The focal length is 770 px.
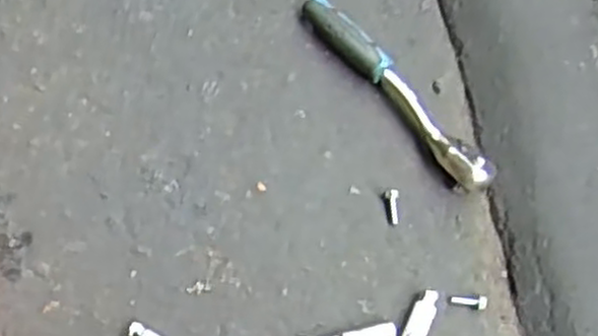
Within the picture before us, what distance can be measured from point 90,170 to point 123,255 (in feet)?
0.244

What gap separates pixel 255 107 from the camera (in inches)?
24.69

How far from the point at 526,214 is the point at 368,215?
0.120 metres

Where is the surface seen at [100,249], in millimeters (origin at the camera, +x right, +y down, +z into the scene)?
(-155, 64, 588)

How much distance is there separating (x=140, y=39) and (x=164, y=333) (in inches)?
9.59

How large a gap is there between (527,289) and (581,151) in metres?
0.114

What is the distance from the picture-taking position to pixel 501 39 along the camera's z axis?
629 mm

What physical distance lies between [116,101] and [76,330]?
0.611 ft

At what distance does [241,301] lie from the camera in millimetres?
581

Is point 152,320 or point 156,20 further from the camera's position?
point 156,20

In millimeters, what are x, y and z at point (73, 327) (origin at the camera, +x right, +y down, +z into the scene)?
(-172, 122, 569)

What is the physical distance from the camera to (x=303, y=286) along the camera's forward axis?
23.08 inches

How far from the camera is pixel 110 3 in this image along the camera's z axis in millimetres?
647

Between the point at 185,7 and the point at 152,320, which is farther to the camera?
the point at 185,7

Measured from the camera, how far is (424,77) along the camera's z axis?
64.5 cm

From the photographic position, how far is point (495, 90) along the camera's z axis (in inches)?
24.59

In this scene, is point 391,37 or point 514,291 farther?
point 391,37

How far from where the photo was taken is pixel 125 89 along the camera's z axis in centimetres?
62.4

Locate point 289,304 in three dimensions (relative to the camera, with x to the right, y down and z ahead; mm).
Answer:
(-7, 105, 582)

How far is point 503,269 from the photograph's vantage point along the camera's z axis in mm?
601

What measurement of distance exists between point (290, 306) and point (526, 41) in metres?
0.278
